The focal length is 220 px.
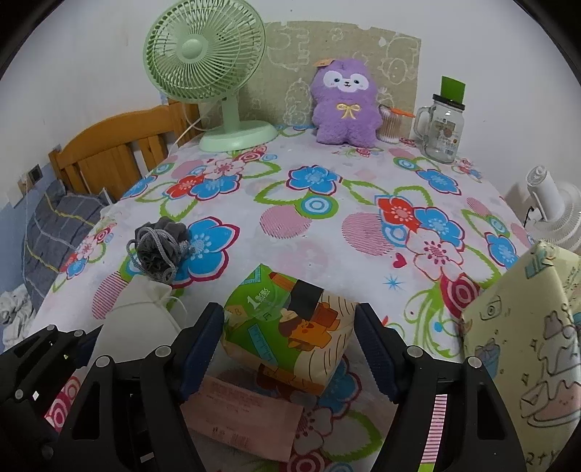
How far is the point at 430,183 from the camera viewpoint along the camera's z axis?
29.3cm

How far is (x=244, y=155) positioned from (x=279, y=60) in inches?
11.13

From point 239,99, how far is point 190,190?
34.4 cm

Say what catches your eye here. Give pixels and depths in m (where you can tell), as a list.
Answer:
- purple plush toy (344,105): 0.344 m
- green straw lid (452,89)
- pink paper slip (243,417)
- green desk fan (214,76): 0.261 m
- pale yellow cartoon-printed box (523,355)

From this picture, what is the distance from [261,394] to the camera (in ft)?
0.386

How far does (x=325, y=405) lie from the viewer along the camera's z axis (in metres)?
0.111

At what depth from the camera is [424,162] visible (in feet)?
1.159

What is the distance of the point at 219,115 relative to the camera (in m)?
0.499

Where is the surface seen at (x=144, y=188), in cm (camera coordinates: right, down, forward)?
(-24.3, -10.2, 31.2)

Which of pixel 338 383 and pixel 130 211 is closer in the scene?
pixel 338 383

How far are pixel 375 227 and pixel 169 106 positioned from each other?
58.5cm

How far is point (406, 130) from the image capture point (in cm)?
45.0

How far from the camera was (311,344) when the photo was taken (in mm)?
101

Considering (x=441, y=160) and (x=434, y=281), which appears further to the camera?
(x=441, y=160)

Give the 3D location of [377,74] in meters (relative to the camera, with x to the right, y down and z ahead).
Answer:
(0.207, -0.403, 0.371)

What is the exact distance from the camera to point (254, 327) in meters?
0.111

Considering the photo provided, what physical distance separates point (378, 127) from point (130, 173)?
2.589 ft

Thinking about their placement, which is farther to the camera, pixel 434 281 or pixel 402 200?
pixel 402 200
